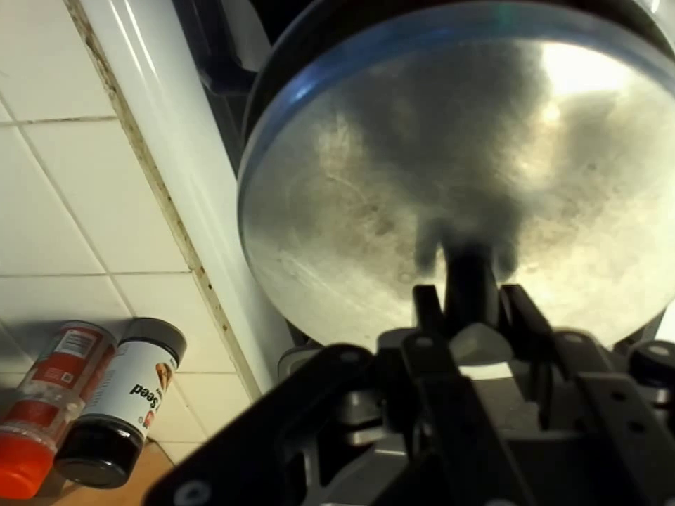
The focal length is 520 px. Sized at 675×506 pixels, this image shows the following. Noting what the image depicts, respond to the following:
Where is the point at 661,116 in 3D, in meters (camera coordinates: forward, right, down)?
(0.126, 0.083, -0.035)

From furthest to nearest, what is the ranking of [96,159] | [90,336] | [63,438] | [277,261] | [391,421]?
[90,336] → [63,438] → [96,159] → [277,261] → [391,421]

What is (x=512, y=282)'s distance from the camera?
17.1cm

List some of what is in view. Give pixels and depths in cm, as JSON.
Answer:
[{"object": "round silver metal lid", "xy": [481, 182], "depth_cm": 14.6}]

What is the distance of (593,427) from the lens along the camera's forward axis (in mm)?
89

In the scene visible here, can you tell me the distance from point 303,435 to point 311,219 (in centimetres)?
8.4

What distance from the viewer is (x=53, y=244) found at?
0.36 meters

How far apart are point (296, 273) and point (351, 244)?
2.7cm

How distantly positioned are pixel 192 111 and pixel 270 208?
0.471 ft

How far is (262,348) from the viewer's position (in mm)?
420

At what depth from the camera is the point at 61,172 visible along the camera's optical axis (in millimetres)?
319

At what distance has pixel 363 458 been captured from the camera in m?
0.12

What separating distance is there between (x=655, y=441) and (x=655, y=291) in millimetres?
103

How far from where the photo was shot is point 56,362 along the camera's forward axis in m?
0.38

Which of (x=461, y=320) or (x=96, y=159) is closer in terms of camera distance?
(x=461, y=320)

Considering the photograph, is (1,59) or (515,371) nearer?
(515,371)

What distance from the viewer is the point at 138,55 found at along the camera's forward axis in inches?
10.45

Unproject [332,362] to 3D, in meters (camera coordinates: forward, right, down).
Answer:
(0.116, -0.001, 0.025)
